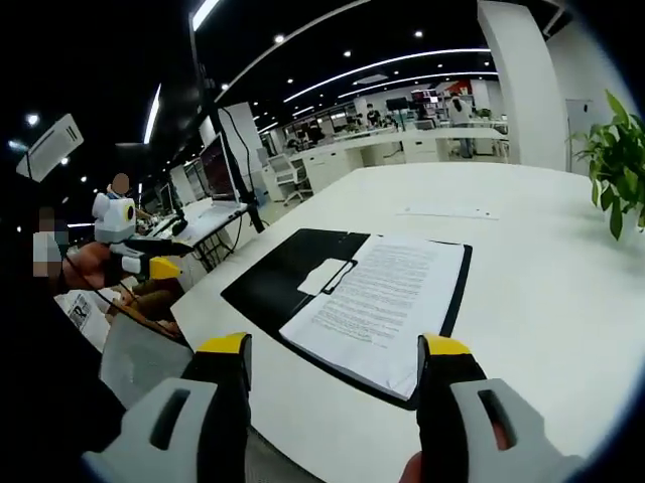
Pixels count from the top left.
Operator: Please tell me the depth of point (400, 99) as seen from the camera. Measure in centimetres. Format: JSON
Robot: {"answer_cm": 439.9}
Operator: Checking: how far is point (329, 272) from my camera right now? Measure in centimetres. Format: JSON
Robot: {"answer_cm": 42.8}
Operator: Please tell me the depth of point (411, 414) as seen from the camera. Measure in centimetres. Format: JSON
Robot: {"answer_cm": 16.4}
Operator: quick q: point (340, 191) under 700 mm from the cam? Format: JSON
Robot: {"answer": false}
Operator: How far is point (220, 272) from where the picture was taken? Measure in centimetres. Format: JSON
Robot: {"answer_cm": 58.4}
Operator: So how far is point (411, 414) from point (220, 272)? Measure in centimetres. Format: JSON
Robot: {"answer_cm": 60.4}
